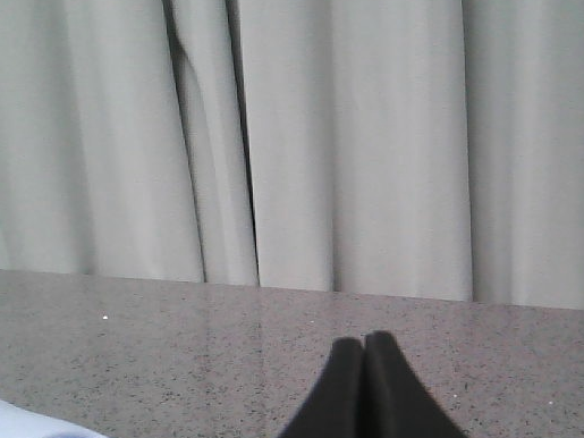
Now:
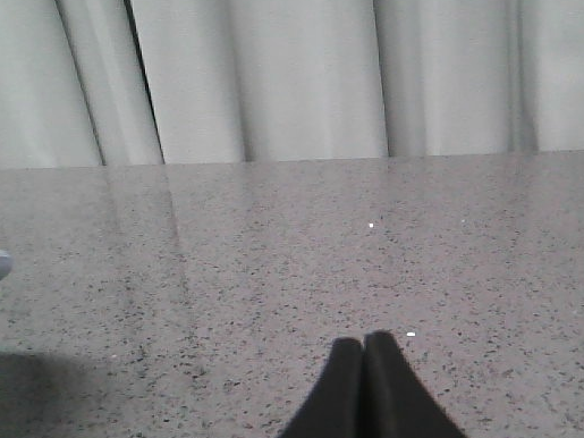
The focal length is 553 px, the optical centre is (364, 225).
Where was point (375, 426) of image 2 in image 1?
on the gripper
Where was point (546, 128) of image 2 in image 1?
out of view
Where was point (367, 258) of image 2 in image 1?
out of view
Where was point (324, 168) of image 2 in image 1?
[409, 310]
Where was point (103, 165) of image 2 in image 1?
[205, 282]
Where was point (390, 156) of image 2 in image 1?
[474, 301]
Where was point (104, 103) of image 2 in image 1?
[214, 229]
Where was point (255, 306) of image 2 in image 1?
out of view
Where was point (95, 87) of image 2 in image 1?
[208, 215]
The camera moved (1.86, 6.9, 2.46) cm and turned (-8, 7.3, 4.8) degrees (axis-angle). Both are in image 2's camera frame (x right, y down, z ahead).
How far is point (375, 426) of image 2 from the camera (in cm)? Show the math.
Same point in image 1: it moves with the camera, so can't triangulate
Depth by eye ≈ 8.4 cm
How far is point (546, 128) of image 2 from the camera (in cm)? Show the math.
Same point in image 1: out of view, so can't triangulate
Depth by eye ≈ 62.0 cm
